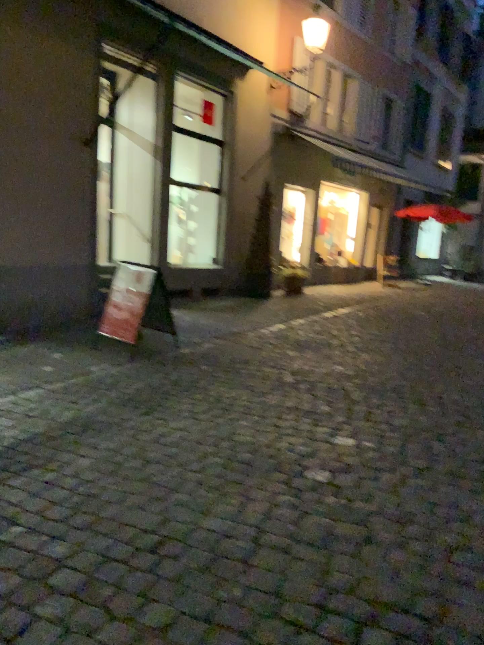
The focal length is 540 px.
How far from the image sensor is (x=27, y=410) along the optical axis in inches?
163

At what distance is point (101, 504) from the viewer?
2.72 m

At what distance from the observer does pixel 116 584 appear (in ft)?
6.84

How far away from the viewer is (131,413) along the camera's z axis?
13.4 feet

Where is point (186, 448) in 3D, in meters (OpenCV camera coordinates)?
(-0.35, 0.85, 3.41)

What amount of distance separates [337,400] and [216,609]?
102 inches

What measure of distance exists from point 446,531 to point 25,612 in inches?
69.6

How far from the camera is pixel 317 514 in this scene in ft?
8.48

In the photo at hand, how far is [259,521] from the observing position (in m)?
2.52

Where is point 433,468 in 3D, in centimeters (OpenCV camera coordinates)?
(110, 88, 307)

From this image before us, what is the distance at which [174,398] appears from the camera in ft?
14.5

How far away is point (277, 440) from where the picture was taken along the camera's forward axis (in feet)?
11.6

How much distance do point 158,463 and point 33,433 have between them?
1086 mm

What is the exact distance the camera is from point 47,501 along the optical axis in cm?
276

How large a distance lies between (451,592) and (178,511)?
1259 millimetres

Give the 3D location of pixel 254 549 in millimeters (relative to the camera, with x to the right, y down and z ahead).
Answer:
(58, 1003, 2295)

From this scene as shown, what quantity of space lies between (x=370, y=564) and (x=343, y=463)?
1.00m
